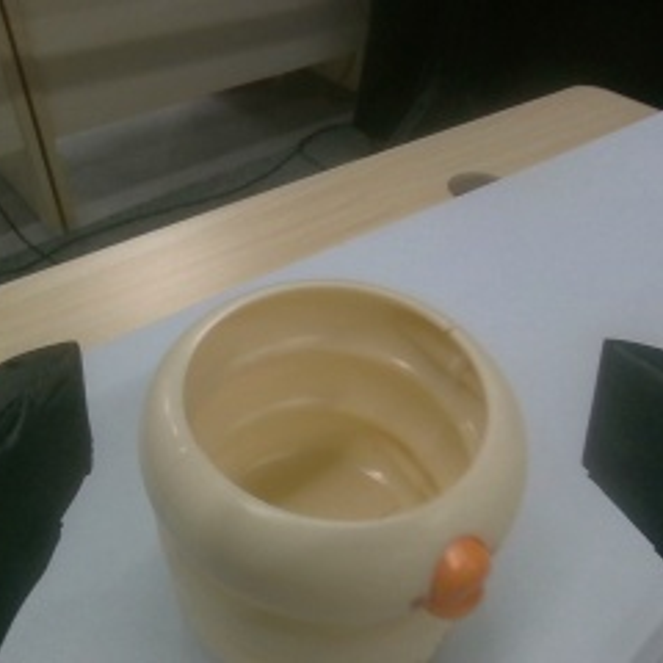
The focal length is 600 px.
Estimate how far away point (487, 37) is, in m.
1.275
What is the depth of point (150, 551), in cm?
22.5
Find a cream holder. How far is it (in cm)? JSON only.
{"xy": [332, 454], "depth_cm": 23.9}
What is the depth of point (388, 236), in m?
0.368
